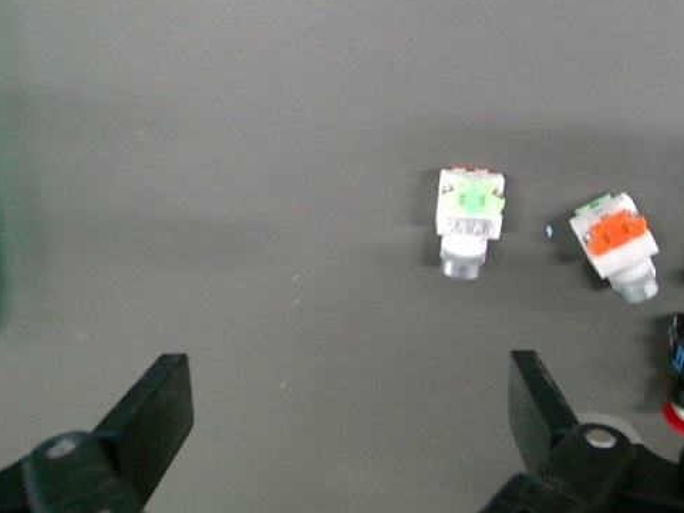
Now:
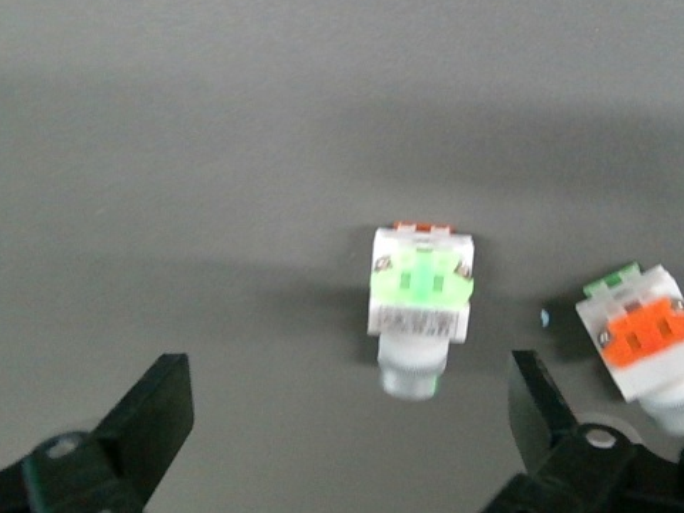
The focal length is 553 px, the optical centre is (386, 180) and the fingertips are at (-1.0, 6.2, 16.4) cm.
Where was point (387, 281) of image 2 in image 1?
[450, 199]
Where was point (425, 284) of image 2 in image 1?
[474, 201]
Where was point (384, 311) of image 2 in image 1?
[447, 220]
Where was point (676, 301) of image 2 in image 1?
[632, 213]
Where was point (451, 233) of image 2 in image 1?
[489, 172]
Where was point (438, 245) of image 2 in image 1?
[481, 177]
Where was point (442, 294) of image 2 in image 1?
[485, 208]
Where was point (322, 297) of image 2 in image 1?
[401, 217]
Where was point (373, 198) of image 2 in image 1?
[437, 151]
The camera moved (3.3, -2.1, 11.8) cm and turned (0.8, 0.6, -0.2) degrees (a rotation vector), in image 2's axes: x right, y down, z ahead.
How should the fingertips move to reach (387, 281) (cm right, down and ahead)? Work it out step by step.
In image 1: (450, 199)
Lens distortion: small
Without the rotation = (450, 199) rotated by (-0.8, -0.6, 0.2) degrees = (444, 207)
Parallax in y = 207 − 281 = -74 px
Pixels from centre = 207 − 180 = 27 px
Depth = (focal length × move down − pixels from centre × move ahead) ÷ parallax = (553 × (-2.1) − 27 × 11.8) ÷ (-74) = (-1161.3 − 318.6) ÷ (-74) = -1479.9 ÷ (-74) = 20.0 cm
Right of the camera = (x − centre x) × depth ÷ focal length = (387 − 386) × 20.0 ÷ 553 = 0.0 cm
Down from the camera = (y − centre y) × depth ÷ focal length = (281 − 180) × 20.0 ÷ 553 = 3.7 cm
From the fingertips = (right, down, depth) − fingertips = (0.0, 3.7, 20.0) − (-1.0, 6.2, 16.4) = (1.0, -2.5, 3.6) cm
Is that point where the fingertips would close? no
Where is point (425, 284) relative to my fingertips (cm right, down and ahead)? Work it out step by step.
In image 1: (474, 201)
Lens distortion: small
Without the rotation = (474, 201) rotated by (-0.8, -0.6, 0.2) degrees = (468, 209)
Parallax in y = 209 − 284 = -75 px
Pixels from centre = 209 − 180 = 29 px
Depth = (focal length × move down − pixels from centre × move ahead) ÷ parallax = (553 × (-2.1) − 29 × 11.8) ÷ (-75) = (-1161.3 − 342.2) ÷ (-75) = -1503.5 ÷ (-75) = 20.0 cm
Right of the camera = (x − centre x) × depth ÷ focal length = (425 − 386) × 20.0 ÷ 553 = 1.4 cm
Down from the camera = (y − centre y) × depth ÷ focal length = (284 − 180) × 20.0 ÷ 553 = 3.8 cm
From the fingertips = (right, down, depth) − fingertips = (1.4, 3.8, 20.0) − (-1.0, 6.2, 16.4) = (2.4, -2.4, 3.6) cm
Is that point where the fingertips would close? no
